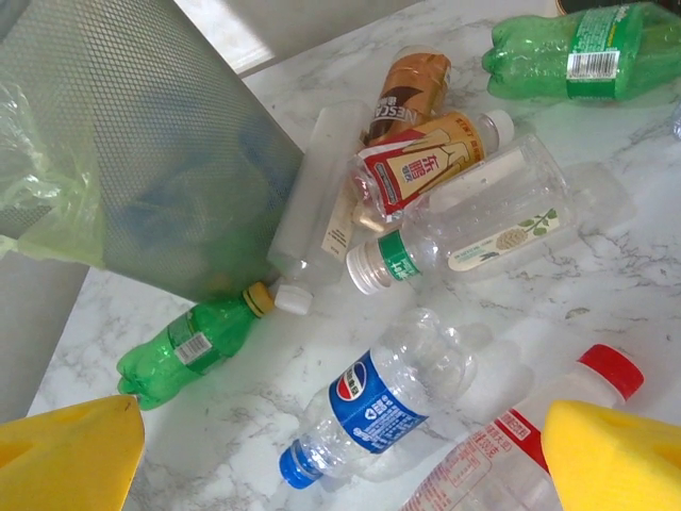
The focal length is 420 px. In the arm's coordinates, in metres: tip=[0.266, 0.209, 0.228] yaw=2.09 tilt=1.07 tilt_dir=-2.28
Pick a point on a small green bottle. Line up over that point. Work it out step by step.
Small green bottle: at (192, 346)
Going straight down, the gripper lands at: (513, 471)
Gap right in the picture ≈ -0.258 m
Gap up in the picture ≈ 0.112 m
Picture right, in the arm's axes = (cos(yaw), sin(yaw)) = (cos(2.09), sin(2.09)) = (-0.496, 0.868)
Picture up, in the arm's axes = (-sin(yaw), cos(yaw)) = (-0.868, -0.496)
Move = gap right × picture right + gap up × picture up = -0.258 × (-0.496, 0.868) + 0.112 × (-0.868, -0.496) = (0.031, -0.279) m
Goal = tip + move = (0.266, 0.209) + (0.031, -0.279) = (0.297, -0.070) m
Distance to move = √(0.031² + (-0.279)²) = 0.281 m
Lined up before moving (within 0.02 m)? 0.281 ≥ 0.02, so no
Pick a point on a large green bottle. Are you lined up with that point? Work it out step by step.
Large green bottle: at (575, 48)
Going straight down, the gripper lands at: (513, 471)
Gap right in the picture ≈ 0.099 m
Gap up in the picture ≈ 0.259 m
Picture right, in the arm's axes = (cos(yaw), sin(yaw)) = (cos(2.09), sin(2.09)) = (-0.496, 0.868)
Picture up, in the arm's axes = (-sin(yaw), cos(yaw)) = (-0.868, -0.496)
Move = gap right × picture right + gap up × picture up = 0.099 × (-0.496, 0.868) + 0.259 × (-0.868, -0.496) = (-0.274, -0.043) m
Goal = tip + move = (0.266, 0.209) + (-0.274, -0.043) = (-0.008, 0.166) m
Distance to move = √((-0.274)² + (-0.043)²) = 0.277 m
Lined up (within 0.02 m)? 0.277 ≥ 0.02, so no
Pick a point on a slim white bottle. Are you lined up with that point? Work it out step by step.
Slim white bottle: at (314, 202)
Going straight down, the gripper lands at: (513, 471)
Gap right in the picture ≈ -0.125 m
Gap up in the picture ≈ 0.219 m
Picture right, in the arm's axes = (cos(yaw), sin(yaw)) = (cos(2.09), sin(2.09)) = (-0.496, 0.868)
Picture up, in the arm's axes = (-sin(yaw), cos(yaw)) = (-0.868, -0.496)
Move = gap right × picture right + gap up × picture up = -0.125 × (-0.496, 0.868) + 0.219 × (-0.868, -0.496) = (-0.128, -0.217) m
Goal = tip + move = (0.266, 0.209) + (-0.128, -0.217) = (0.138, -0.008) m
Distance to move = √((-0.128)² + (-0.217)²) = 0.252 m
Lined up (within 0.02 m)? 0.252 ≥ 0.02, so no
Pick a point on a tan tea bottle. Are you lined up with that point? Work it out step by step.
Tan tea bottle: at (426, 160)
Going straight down, the gripper lands at: (513, 471)
Gap right in the picture ≈ -0.015 m
Gap up in the picture ≈ 0.203 m
Picture right, in the arm's axes = (cos(yaw), sin(yaw)) = (cos(2.09), sin(2.09)) = (-0.496, 0.868)
Picture up, in the arm's axes = (-sin(yaw), cos(yaw)) = (-0.868, -0.496)
Move = gap right × picture right + gap up × picture up = -0.015 × (-0.496, 0.868) + 0.203 × (-0.868, -0.496) = (-0.169, -0.114) m
Goal = tip + move = (0.266, 0.209) + (-0.169, -0.114) = (0.097, 0.095) m
Distance to move = √((-0.169)² + (-0.114)²) = 0.204 m
Lined up (within 0.02 m)? 0.204 ≥ 0.02, so no
